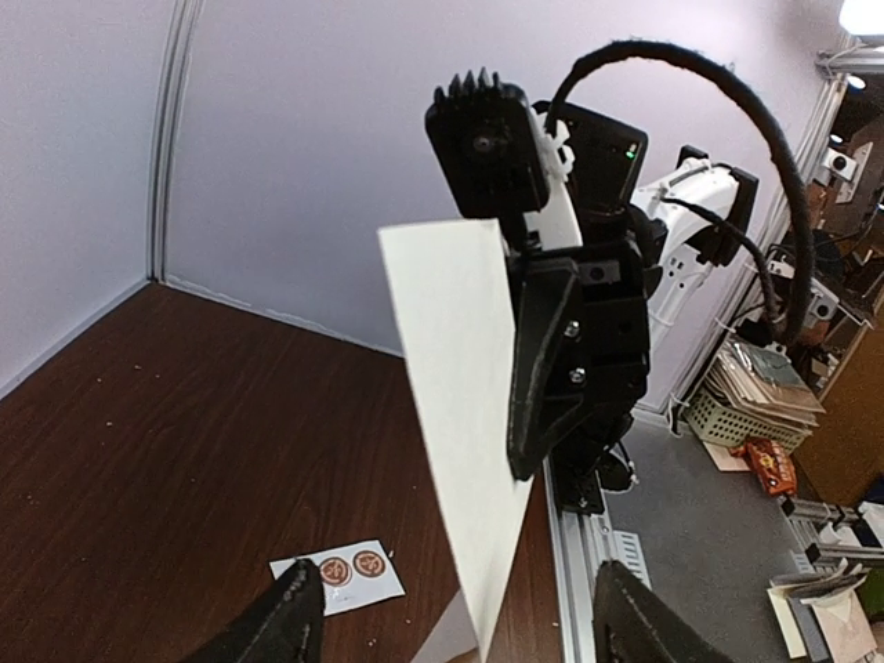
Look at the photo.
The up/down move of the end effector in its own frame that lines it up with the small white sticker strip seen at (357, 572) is 10.9 inches down.
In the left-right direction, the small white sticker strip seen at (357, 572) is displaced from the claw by 3.8 inches to the left.
